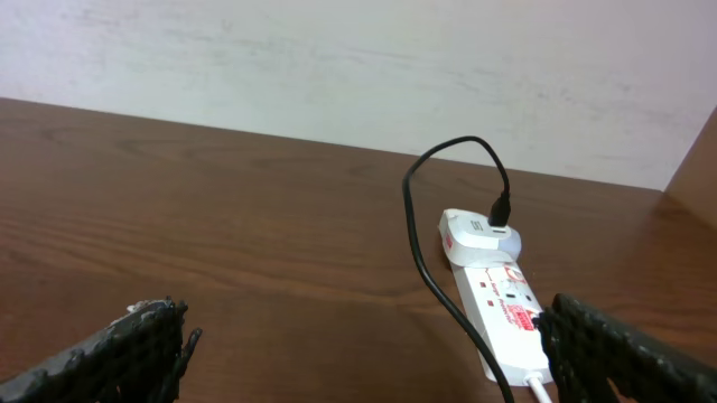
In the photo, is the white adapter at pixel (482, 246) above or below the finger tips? above
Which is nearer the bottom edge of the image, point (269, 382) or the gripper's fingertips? point (269, 382)
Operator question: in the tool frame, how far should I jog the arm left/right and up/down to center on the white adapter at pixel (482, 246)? right 0.116 metres, then down 0.107 metres
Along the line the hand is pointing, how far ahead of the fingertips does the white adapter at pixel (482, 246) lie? 0.215 metres
